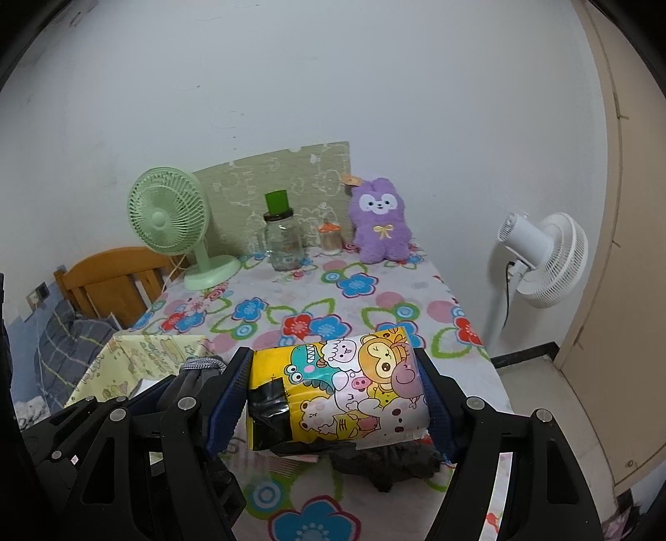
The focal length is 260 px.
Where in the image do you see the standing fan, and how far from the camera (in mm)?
[545,258], 508 mm

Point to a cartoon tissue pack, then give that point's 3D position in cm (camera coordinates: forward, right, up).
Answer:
[339, 389], at (9.8, 0.4, -4.2)

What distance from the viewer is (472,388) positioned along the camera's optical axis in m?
0.27

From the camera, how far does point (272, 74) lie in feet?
1.60

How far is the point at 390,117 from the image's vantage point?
549 mm

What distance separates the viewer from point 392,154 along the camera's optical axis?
1.975 ft

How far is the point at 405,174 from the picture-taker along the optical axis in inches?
24.72

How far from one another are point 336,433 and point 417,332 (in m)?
0.32

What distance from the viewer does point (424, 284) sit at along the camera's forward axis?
0.49m

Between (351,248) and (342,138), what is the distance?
29.8cm

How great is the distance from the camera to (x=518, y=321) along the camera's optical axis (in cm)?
88.7

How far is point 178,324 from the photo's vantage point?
0.48m

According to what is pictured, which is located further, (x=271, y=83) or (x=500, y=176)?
(x=500, y=176)

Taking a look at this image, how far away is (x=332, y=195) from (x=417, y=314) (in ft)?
1.35

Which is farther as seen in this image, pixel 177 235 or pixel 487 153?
pixel 487 153

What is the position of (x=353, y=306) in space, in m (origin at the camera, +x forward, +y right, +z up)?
(0.459, 0.040, -0.038)

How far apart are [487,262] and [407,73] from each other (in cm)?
63.7

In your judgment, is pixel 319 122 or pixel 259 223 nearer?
pixel 319 122

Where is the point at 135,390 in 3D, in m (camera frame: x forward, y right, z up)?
(0.301, -0.317, -0.170)
